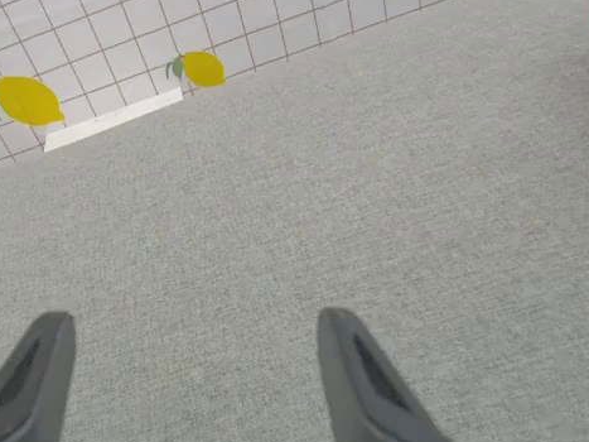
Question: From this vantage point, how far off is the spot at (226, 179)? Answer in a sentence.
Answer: The estimated depth of the spot at (226, 179) from the camera is 31.4cm.

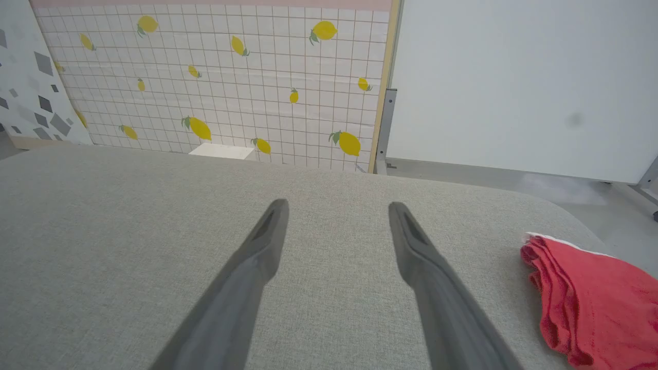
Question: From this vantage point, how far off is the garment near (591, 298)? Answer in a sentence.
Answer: The estimated depth of the garment near (591, 298) from the camera is 19.7cm.

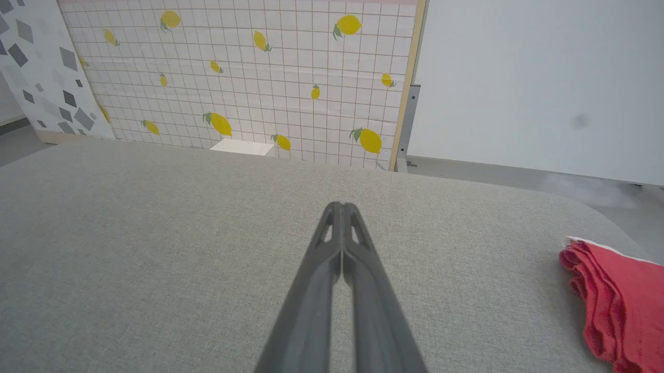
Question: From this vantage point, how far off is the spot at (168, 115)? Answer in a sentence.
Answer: The estimated depth of the spot at (168, 115) from the camera is 105.4cm.

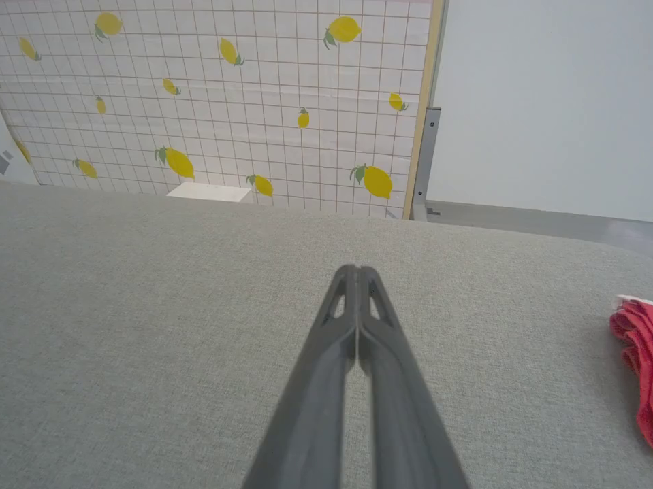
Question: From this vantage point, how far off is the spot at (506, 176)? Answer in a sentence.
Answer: The estimated depth of the spot at (506, 176) from the camera is 103.2cm.

